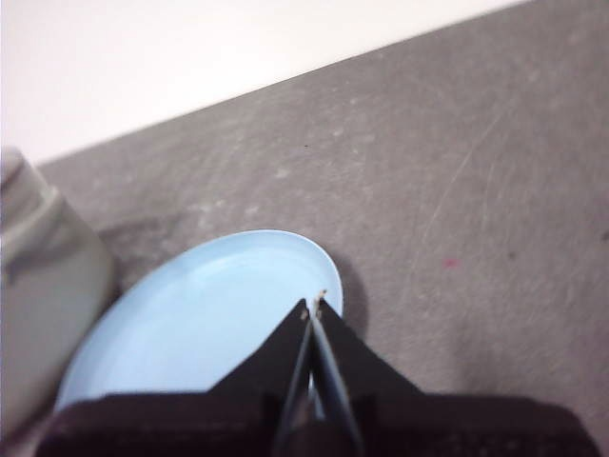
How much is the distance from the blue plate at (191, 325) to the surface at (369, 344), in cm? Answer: 13.9 centimeters
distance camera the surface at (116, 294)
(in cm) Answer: 37.7 centimeters
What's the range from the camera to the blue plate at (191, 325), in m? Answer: 0.320 meters
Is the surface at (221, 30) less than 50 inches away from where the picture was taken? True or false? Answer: true
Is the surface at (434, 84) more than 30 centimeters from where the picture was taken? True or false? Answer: true
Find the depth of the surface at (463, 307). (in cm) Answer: 25.2 centimeters
